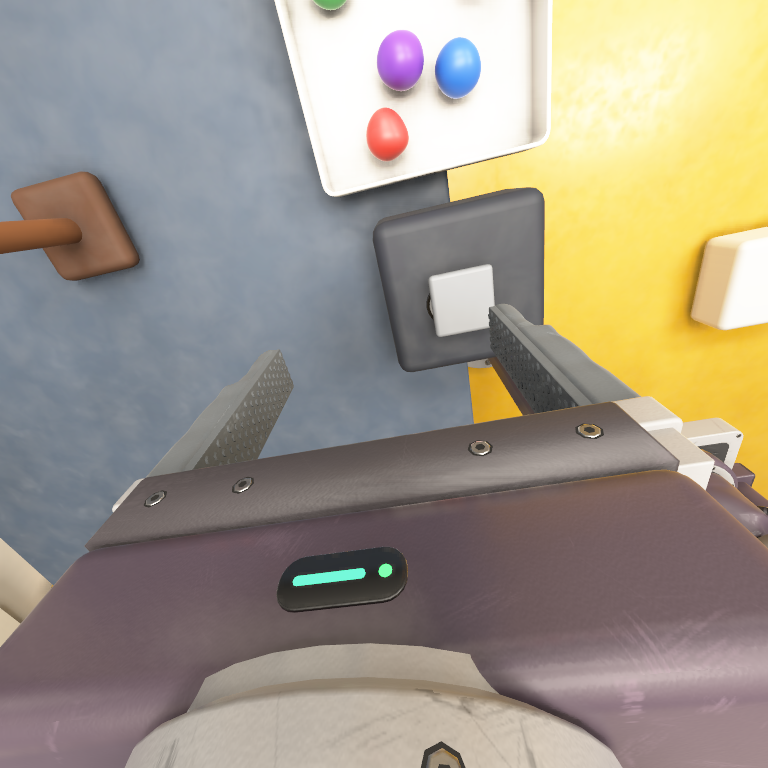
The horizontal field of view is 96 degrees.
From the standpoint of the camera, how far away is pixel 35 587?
3.316 ft

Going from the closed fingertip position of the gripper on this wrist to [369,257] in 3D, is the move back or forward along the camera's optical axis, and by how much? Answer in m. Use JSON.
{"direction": "forward", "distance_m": 0.229}

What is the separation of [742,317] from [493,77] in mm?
1394

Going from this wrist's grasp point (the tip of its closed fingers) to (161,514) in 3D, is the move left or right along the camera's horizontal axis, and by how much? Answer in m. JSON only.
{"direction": "left", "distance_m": 0.047}

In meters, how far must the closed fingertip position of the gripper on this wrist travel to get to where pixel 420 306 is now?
0.175

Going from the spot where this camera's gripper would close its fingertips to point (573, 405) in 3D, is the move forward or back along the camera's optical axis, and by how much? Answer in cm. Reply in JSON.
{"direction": "back", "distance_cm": 9.2}

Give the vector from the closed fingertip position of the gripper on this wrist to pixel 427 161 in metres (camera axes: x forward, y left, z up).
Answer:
(0.178, -0.045, 0.216)

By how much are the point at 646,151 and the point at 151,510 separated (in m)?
1.534

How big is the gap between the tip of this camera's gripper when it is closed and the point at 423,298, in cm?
17.5

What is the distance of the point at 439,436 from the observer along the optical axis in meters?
0.074

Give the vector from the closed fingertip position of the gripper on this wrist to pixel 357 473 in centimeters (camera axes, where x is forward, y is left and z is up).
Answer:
(-11.6, 0.6, -3.7)

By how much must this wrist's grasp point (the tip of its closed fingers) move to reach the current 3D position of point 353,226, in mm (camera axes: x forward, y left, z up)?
(213, 36, 164)

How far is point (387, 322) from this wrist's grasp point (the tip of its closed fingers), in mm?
275

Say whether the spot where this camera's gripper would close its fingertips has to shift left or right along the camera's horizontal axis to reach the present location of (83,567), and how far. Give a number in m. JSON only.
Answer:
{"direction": "left", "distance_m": 0.055}

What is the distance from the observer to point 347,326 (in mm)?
455

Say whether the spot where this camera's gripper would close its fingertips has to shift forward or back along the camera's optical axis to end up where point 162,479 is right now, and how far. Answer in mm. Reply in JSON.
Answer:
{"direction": "back", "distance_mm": 103}

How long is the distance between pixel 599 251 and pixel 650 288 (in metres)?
0.262

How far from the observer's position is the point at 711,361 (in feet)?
4.651

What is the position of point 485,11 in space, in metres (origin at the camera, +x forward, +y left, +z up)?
(0.308, -0.091, 0.335)

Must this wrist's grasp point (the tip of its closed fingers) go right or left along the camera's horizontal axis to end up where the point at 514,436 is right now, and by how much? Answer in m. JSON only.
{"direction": "right", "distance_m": 0.026}
